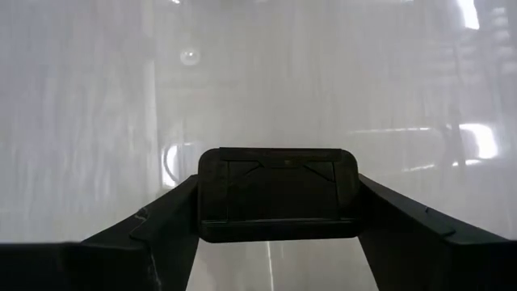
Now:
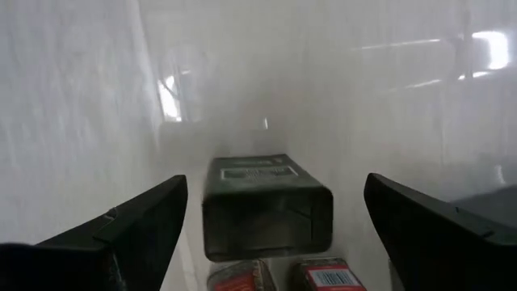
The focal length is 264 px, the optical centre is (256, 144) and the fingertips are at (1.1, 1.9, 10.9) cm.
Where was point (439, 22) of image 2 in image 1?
[429, 112]
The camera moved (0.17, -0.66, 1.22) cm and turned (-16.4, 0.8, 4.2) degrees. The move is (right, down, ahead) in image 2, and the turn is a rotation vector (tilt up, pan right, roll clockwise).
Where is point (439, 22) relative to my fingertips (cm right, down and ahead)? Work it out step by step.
Match in image 1: (429, 112)
Lens distortion: small
Without the rotation = (429, 112) rotated by (16.4, -0.8, -4.2) degrees = (433, 17)
Shift in x = 433 − 439 = -6 px, too small to triangulate
Depth ≈ 20.0 cm
Right of the camera ≈ 14.1 cm
Down from the camera ≈ -9.4 cm
Offset = (right, down, depth) − fingertips = (14.1, -9.4, 20.0) − (1.1, 1.9, 10.9) = (13.0, -11.3, 9.1) cm
Between the fingers? no
